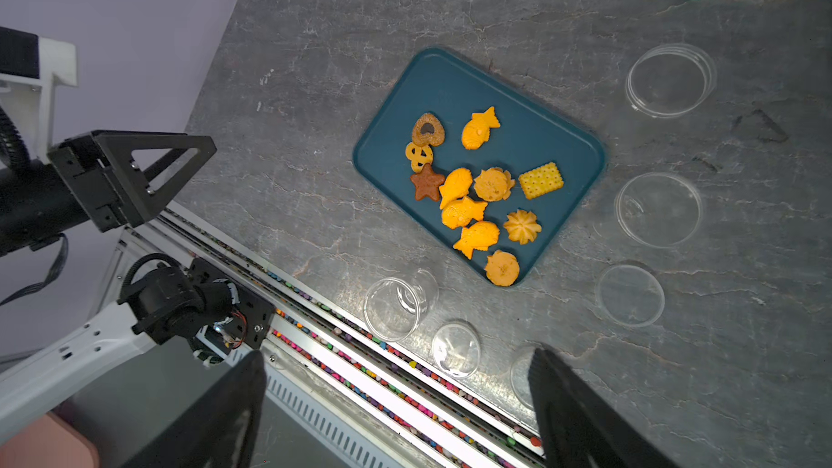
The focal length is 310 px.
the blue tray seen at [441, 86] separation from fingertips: 442 millimeters
